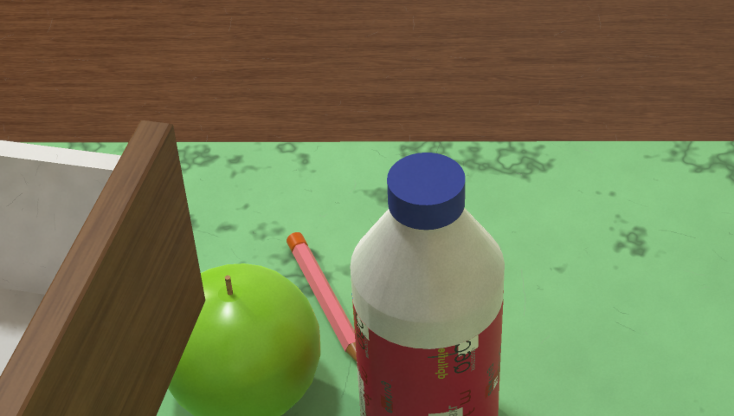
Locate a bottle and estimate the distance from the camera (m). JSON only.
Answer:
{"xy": [428, 299], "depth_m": 0.509}

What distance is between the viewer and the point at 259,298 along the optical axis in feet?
1.902

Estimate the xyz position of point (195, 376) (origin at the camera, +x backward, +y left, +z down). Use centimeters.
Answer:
(-57.2, 7.5, 7.4)

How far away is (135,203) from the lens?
16.92 inches

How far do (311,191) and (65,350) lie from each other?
349mm

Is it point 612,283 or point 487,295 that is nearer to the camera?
point 487,295

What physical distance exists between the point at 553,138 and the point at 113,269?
5.905ft

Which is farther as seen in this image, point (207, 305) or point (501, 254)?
point (207, 305)

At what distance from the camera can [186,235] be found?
0.484 metres

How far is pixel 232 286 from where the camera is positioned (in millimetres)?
583

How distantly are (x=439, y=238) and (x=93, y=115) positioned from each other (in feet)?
6.024

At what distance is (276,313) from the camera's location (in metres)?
0.578

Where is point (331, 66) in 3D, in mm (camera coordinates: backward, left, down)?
(-2337, 64, -252)

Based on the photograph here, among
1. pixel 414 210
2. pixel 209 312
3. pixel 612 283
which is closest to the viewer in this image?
pixel 414 210

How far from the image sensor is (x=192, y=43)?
94.63 inches

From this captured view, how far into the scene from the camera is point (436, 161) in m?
0.508

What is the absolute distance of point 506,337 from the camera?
0.647 metres

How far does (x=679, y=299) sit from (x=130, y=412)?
0.320 meters
